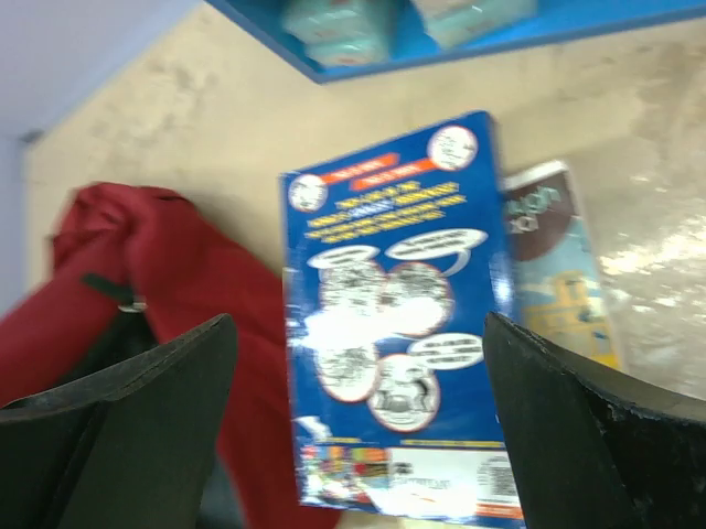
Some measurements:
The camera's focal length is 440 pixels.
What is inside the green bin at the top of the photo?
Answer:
The bin is blue, not green; it holds some pale greenish items.
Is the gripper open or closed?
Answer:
It is open.
Which is closest to the camera between the surface at (399,72) and the surface at (421,352)?
Answer:
Measured from the camera, the closer of the surface at (399,72) and the surface at (421,352) is the surface at (421,352).
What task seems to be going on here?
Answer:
The gripper seems to be reaching down to pick up a flat, printed item.
